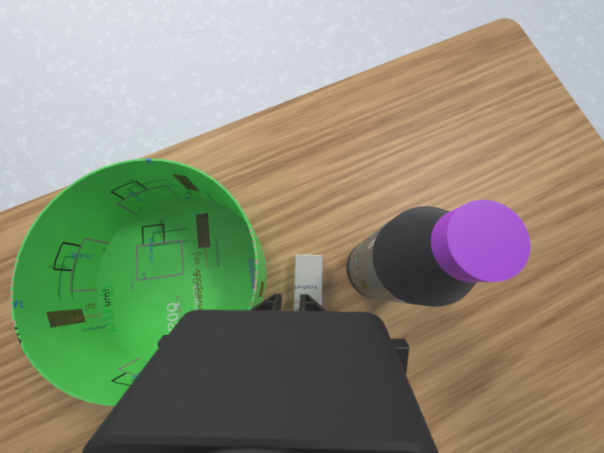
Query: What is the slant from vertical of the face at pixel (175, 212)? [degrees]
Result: 90°
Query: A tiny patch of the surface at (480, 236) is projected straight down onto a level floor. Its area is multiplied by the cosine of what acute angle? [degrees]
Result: 0°
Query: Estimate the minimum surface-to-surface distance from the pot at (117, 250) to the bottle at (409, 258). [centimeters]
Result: 6.8cm
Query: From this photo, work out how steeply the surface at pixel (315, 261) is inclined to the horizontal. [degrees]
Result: 0°
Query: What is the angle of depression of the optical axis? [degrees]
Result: 78°
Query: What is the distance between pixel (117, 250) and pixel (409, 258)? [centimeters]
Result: 24.2cm
